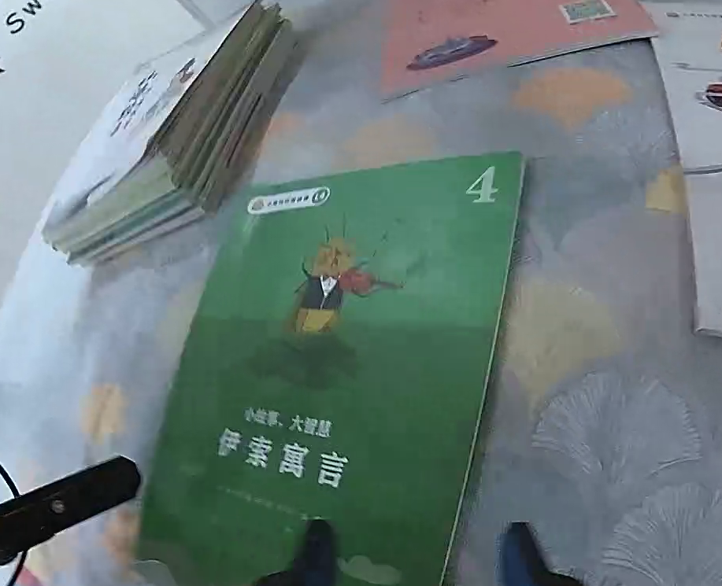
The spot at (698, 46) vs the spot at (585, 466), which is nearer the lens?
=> The spot at (585, 466)
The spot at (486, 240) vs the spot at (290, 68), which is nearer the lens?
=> The spot at (486, 240)
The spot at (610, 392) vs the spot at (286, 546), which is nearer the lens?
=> The spot at (610, 392)
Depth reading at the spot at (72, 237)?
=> 0.339 m
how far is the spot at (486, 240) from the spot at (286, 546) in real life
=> 0.149 m
